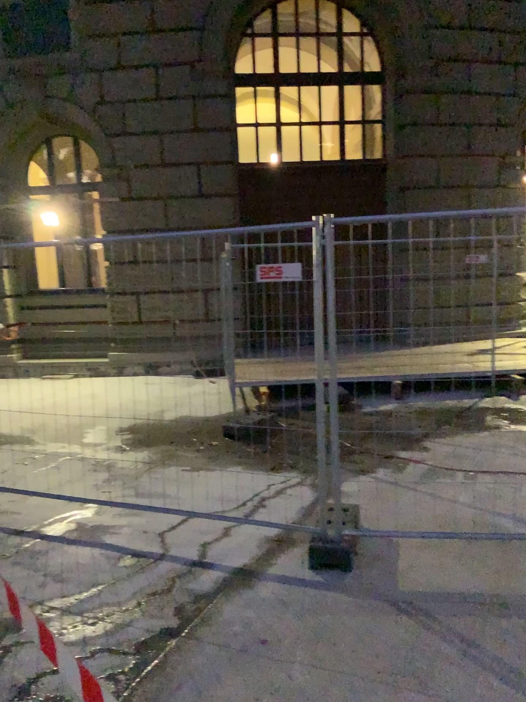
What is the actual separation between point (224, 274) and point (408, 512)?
1.99 m

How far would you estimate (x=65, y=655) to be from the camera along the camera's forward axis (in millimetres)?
2564

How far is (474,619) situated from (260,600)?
1.03 m

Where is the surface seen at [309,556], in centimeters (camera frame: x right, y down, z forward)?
(28, 123, 337)

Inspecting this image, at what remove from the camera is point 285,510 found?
4090 mm

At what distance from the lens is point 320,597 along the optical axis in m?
2.96

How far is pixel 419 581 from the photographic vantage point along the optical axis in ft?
10.1

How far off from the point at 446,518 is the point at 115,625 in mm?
2155

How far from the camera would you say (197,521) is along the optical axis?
13.0 ft

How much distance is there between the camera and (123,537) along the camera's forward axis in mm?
3729

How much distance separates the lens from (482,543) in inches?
135

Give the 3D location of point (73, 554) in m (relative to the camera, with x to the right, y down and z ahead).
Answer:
(-1.13, 1.27, 3.51)

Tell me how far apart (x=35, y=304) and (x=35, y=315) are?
3.0 inches

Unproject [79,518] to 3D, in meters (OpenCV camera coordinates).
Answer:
(-1.25, 1.20, 3.99)

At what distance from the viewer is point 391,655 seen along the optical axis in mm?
2502

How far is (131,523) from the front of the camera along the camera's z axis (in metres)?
3.93
